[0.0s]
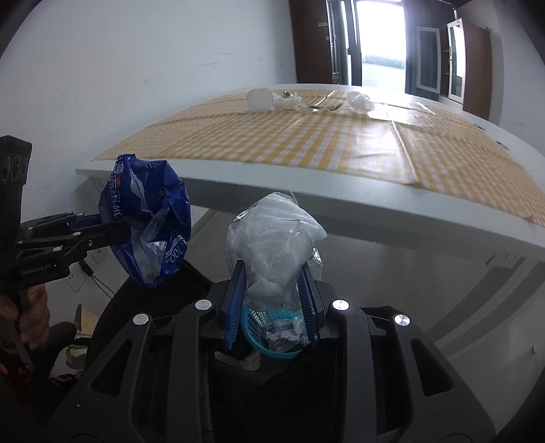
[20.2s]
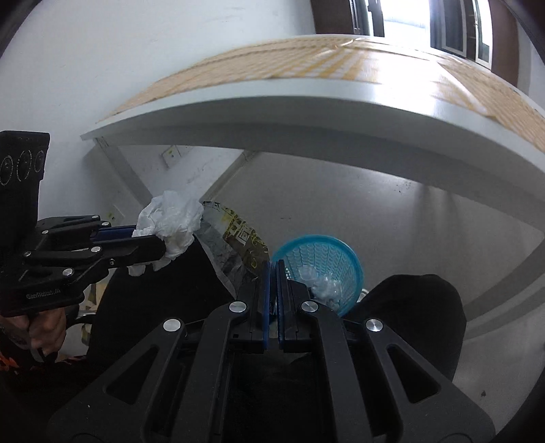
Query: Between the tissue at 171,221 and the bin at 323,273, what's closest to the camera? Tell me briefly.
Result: The tissue, it seems.
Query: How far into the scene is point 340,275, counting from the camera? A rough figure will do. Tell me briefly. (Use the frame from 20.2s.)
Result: Maybe 66 centimeters.
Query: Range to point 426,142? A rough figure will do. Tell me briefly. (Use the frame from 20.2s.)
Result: Roughly 10 centimeters from the viewpoint.
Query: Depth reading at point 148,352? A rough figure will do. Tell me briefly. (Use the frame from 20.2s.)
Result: Maybe 5 centimeters.
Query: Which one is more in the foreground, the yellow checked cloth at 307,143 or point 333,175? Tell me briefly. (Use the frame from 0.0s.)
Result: Point 333,175.
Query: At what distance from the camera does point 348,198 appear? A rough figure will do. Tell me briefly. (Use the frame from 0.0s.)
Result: 17 centimeters.
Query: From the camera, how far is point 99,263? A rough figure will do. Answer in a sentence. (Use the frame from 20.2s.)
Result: That's 9 centimeters.
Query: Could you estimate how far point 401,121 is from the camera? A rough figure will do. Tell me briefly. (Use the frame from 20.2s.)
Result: Estimated at 10 centimeters.
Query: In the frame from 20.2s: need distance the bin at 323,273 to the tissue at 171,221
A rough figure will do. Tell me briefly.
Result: Somewhere around 67 centimeters.
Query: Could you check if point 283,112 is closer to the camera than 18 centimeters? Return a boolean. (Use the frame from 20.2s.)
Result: True
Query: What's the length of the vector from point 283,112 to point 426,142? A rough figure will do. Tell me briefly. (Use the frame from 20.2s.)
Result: About 10 centimeters apart.
